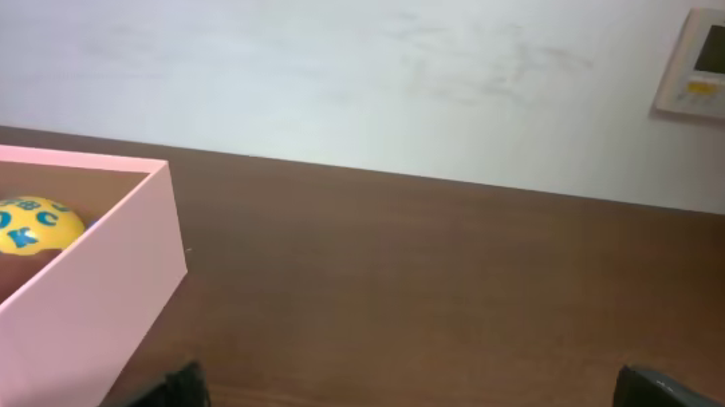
**Question:** Horizontally speaking, is the yellow ball right of the tool tip?
**Answer:** No

**Question:** gripper pushed 10 cm where it points... still short of the yellow ball?
**Answer:** Yes

